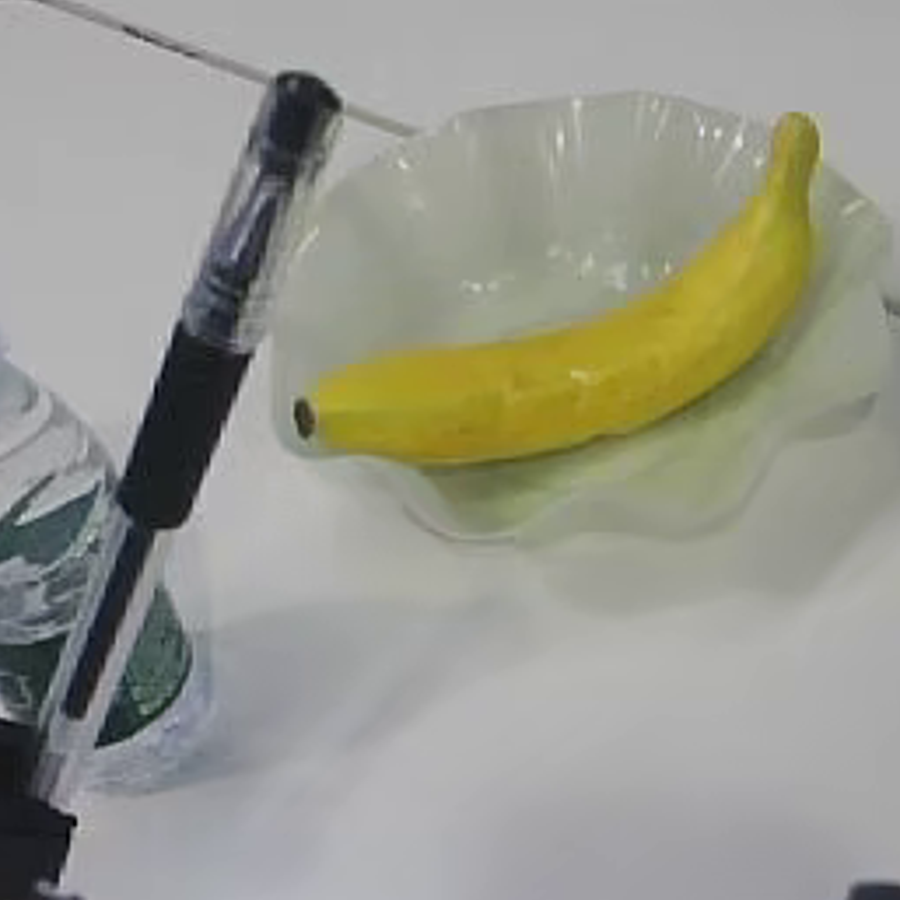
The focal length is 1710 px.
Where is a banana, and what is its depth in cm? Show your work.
Position in the image: (565, 344)
Opposite edges: (386, 458), (808, 222)
Apparent size = √((808 - 386)² + (458 - 222)²) = 484 px
True size ≈ 16.6 cm
Depth = focal length × true size / apparent size = 1710 × 16.6 / 484 = 58.6 cm
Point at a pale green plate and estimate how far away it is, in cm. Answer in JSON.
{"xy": [530, 155], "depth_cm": 65.9}
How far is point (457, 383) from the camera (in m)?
0.58
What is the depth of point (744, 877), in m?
0.50
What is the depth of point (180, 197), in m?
0.75
